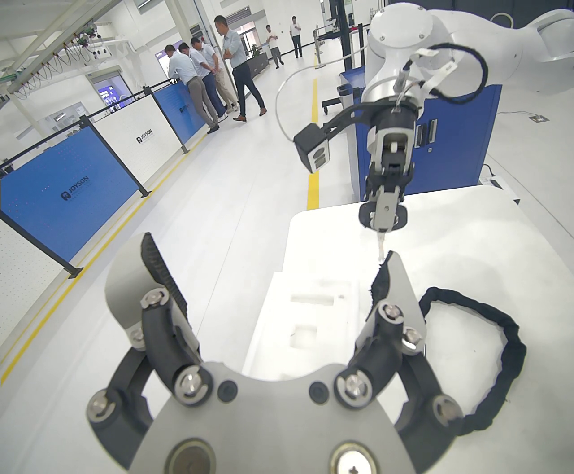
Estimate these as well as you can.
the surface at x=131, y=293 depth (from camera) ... 8.6 cm
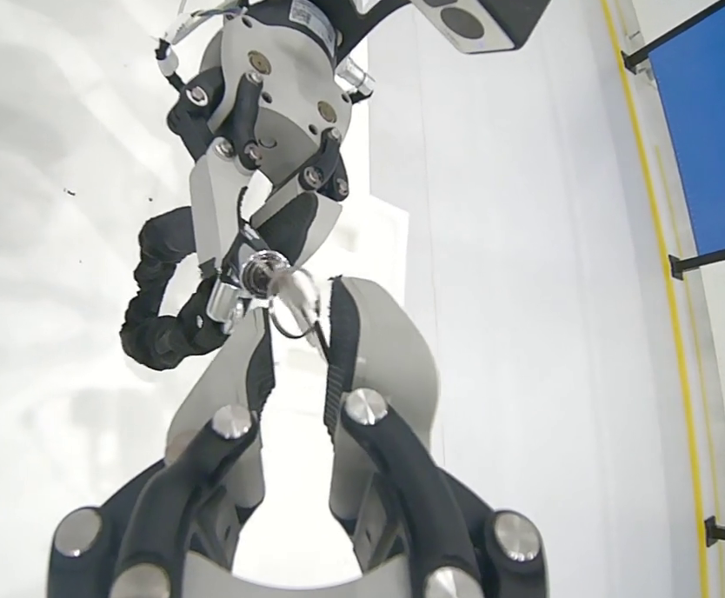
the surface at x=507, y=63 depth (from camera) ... 217.0 cm
